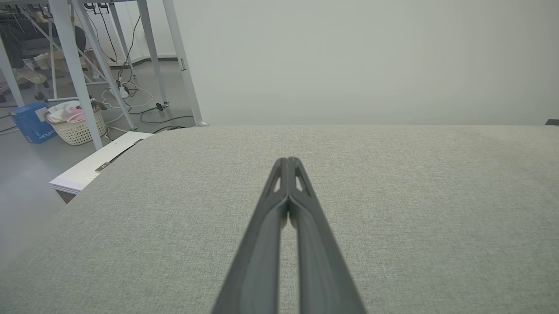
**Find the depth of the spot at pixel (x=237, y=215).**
About 26.2 centimetres

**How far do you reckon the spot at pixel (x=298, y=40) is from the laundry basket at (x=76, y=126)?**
About 124.7 centimetres

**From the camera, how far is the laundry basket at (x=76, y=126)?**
About 108.0 centimetres

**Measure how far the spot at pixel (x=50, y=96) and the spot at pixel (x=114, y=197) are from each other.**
About 240.7 centimetres

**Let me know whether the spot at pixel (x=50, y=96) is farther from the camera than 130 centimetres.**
Yes

